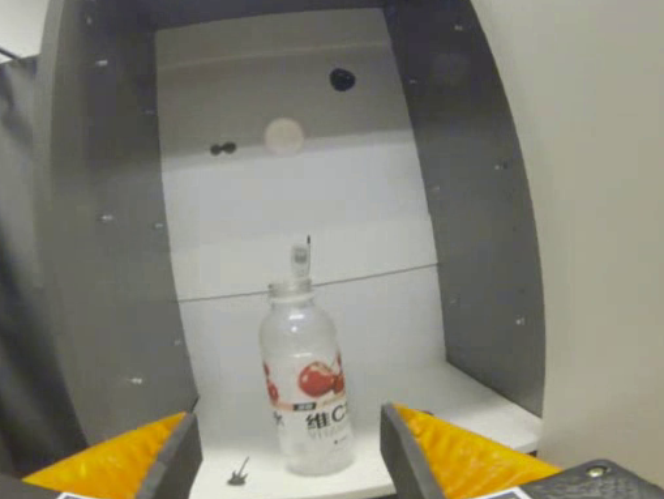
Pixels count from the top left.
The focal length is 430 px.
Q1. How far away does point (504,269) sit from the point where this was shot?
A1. Around 18.2cm.

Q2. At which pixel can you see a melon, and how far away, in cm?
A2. I'd need a view that shows the melon, and this one doesn't.

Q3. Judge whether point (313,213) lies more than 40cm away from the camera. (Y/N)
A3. N.

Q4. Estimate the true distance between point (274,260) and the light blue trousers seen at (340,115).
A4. I can't spot any light blue trousers.

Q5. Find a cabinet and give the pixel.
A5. (101,241)

